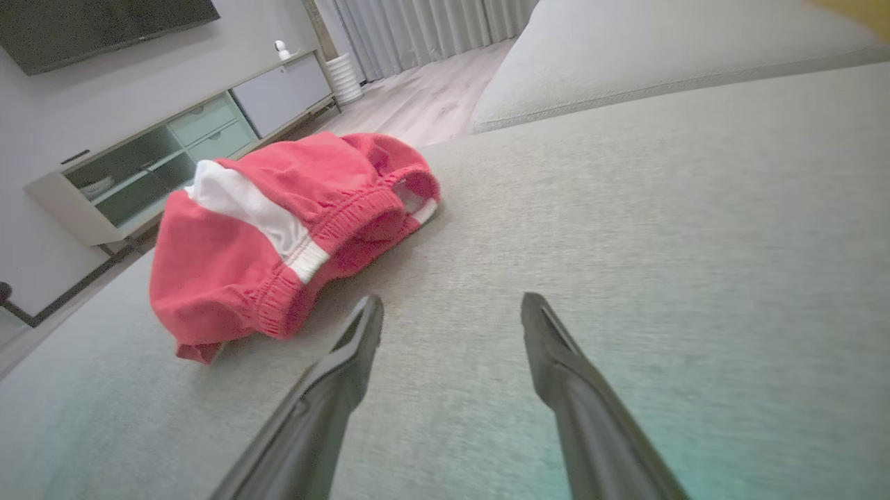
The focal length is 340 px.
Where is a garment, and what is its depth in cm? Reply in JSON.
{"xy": [286, 217], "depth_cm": 18.4}
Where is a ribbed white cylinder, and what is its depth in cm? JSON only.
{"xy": [348, 91], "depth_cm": 303.5}
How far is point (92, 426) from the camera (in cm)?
22.8
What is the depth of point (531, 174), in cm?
24.7
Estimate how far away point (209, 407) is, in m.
0.195
